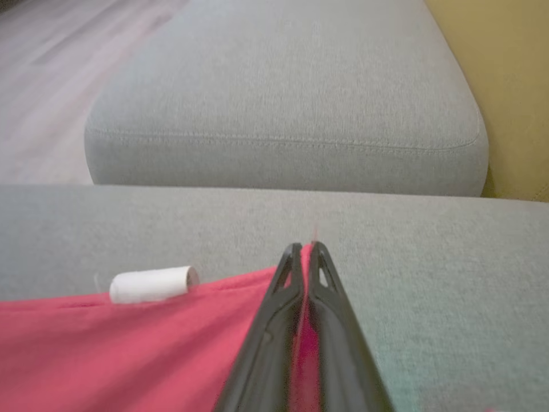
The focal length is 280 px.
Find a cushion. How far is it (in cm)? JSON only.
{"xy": [280, 93], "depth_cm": 34.8}
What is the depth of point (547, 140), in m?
0.32
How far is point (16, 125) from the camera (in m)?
0.93
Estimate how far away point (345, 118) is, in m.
0.33
